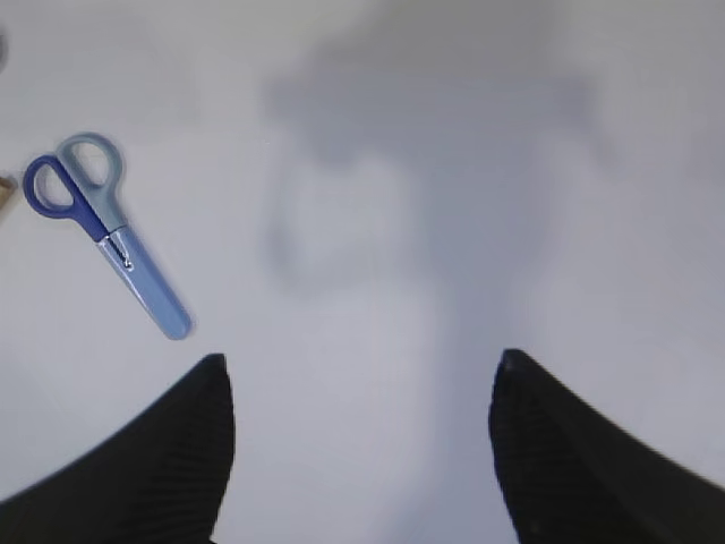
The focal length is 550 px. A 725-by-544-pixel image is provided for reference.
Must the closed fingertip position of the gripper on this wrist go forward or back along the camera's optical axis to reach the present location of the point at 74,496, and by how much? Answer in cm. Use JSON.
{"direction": "back", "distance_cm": 5.2}

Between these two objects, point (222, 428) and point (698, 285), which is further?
point (698, 285)

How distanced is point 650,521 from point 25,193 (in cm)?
33.1

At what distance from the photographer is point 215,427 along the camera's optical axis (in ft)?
0.341

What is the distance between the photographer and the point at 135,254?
1.008 ft

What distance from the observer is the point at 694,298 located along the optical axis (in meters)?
0.296

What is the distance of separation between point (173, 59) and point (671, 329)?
30.1 centimetres

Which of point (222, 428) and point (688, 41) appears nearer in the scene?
point (222, 428)

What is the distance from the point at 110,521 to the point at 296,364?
252 millimetres

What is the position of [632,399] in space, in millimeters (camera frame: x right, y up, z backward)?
(145, -81, -305)

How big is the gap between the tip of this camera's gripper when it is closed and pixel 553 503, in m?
0.047

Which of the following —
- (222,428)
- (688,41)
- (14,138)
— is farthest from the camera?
(14,138)

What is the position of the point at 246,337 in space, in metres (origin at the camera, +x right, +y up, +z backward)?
(-0.067, -0.049, -0.313)

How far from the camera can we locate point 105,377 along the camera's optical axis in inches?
12.61

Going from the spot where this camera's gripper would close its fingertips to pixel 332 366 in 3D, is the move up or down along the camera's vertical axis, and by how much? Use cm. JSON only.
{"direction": "down", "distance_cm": 4.0}

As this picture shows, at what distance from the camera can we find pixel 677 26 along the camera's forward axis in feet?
0.922

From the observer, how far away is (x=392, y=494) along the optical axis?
31.8 cm

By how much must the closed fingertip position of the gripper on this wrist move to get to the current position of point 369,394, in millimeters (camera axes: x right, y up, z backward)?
(4, -56, -192)

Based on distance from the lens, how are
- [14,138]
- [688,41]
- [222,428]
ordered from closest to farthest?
[222,428]
[688,41]
[14,138]

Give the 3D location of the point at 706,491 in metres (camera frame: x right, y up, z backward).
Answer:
(0.043, -0.030, -0.070)

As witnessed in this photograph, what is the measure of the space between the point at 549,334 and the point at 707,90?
14.8 cm

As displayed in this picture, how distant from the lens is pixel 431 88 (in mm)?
292

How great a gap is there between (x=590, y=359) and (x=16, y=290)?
32.2 centimetres

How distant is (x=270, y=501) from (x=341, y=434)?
5.8cm

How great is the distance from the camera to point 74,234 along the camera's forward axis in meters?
0.312

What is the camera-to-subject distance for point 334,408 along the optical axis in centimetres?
31.5

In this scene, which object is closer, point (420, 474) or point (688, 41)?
point (688, 41)
